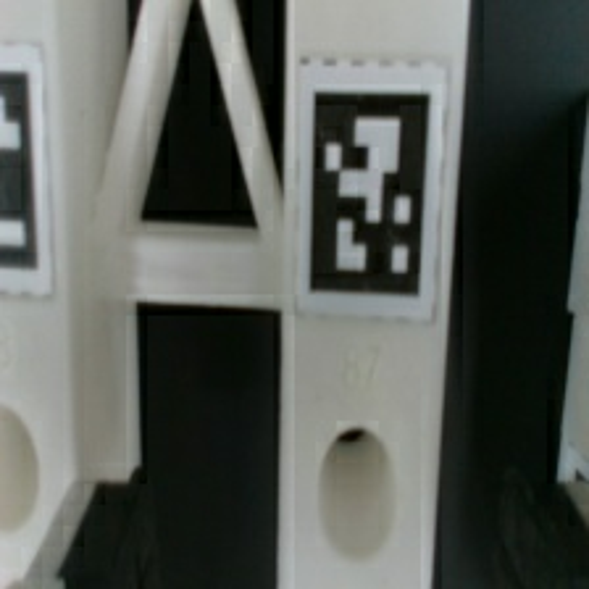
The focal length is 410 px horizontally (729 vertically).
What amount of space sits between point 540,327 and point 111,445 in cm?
10.5

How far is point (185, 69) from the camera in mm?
100

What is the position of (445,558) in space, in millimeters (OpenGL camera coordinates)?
(40, -41, -114)

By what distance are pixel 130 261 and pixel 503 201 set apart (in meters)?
0.087

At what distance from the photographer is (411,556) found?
0.269 ft

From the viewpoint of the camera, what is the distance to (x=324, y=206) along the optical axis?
0.074 meters

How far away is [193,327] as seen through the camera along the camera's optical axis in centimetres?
10.8

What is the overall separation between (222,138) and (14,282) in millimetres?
46

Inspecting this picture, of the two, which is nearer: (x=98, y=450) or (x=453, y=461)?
(x=98, y=450)

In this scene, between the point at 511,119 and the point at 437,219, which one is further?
the point at 511,119

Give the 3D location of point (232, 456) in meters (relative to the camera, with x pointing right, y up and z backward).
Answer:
(-0.018, -0.025, -0.112)

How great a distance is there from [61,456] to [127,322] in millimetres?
25

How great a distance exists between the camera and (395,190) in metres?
0.073

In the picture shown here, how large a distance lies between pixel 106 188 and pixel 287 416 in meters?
0.044

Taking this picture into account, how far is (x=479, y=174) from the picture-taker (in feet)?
0.332

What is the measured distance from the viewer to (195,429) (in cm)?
11.2

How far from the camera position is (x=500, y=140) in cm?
10.0

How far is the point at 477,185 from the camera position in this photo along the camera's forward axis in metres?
0.101

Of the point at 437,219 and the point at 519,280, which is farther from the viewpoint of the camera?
the point at 519,280

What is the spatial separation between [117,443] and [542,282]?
10.6cm

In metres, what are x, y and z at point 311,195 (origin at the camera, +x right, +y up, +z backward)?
(0.002, 0.009, -0.074)
